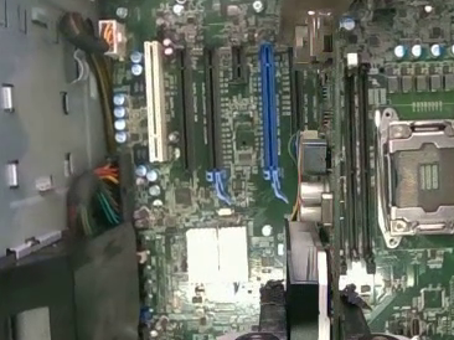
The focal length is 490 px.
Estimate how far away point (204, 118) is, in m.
0.360
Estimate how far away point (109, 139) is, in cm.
35.8
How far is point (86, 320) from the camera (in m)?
0.262
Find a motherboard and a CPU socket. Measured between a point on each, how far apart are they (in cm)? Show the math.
Motherboard: at (418, 114), depth ≈ 35.7 cm
CPU socket: at (427, 158), depth ≈ 35.7 cm
Gap across the image ≈ 3.2 cm
Depth gap = 35.7 - 35.7 = 0.0 cm
Straight-line distance = sqrt(gap across the image^2 + depth gap^2) = sqrt(3.2^2 + 0.0^2) = 3.2 cm
